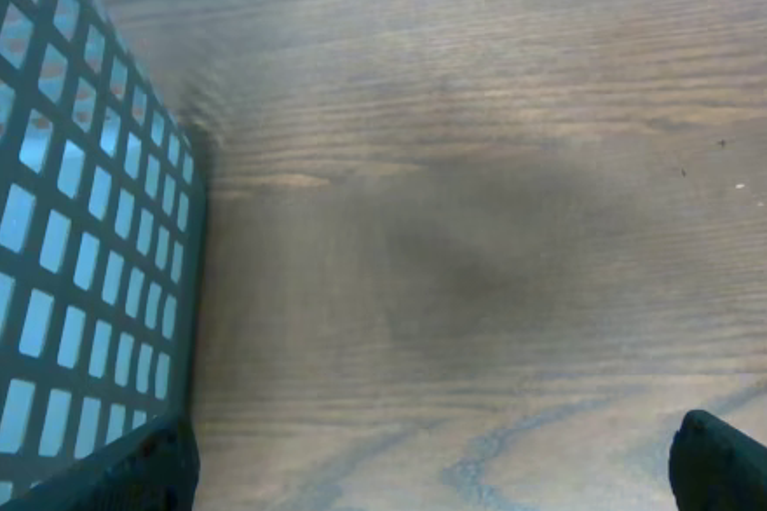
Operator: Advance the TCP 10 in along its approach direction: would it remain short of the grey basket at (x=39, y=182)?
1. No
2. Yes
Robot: 1
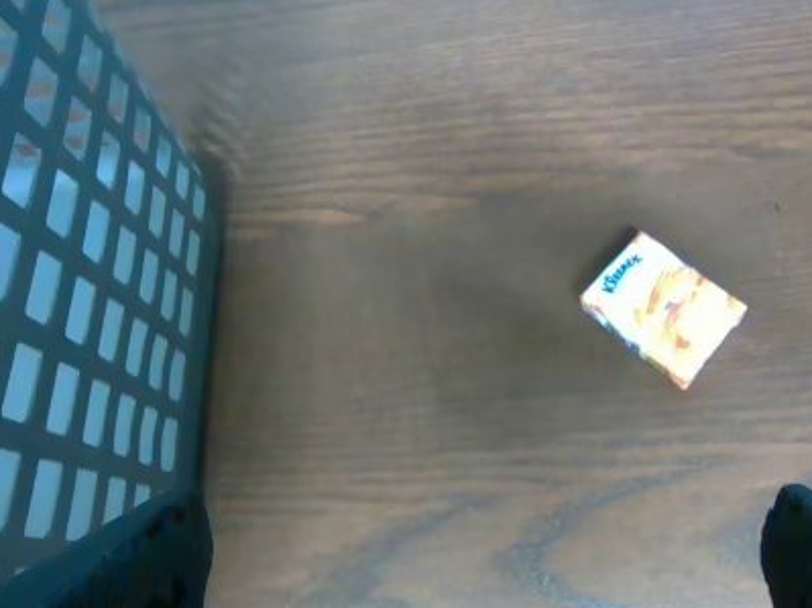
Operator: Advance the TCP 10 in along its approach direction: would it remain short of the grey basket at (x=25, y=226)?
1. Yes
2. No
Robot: 2
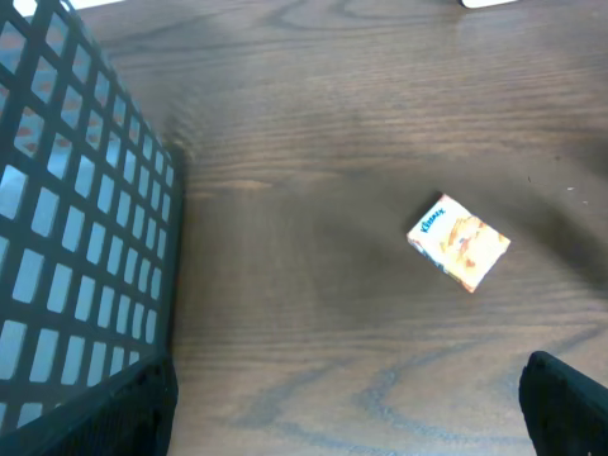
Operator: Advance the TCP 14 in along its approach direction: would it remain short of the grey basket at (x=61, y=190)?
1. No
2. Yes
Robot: 1
